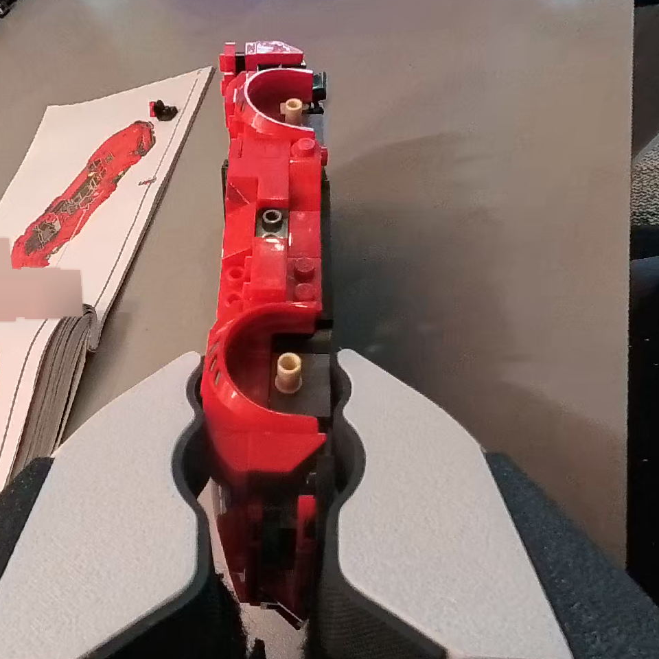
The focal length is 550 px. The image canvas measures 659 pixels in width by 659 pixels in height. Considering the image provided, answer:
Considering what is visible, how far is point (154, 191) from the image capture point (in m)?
0.278

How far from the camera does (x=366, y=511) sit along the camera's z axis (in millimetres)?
81

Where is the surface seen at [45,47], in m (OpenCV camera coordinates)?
(-0.233, -0.224, 0.452)

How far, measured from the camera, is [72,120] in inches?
14.10

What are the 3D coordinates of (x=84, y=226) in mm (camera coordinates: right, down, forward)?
(-130, -52, 283)

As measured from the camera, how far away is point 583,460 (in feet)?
0.483

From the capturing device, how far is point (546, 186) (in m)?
0.206

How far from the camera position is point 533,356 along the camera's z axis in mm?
169

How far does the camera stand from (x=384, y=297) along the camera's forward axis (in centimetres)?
19.8

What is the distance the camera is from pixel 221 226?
9.82 inches

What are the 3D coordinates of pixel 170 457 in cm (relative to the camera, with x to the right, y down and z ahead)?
(-2.8, 2.2, 8.9)

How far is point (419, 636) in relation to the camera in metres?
0.063
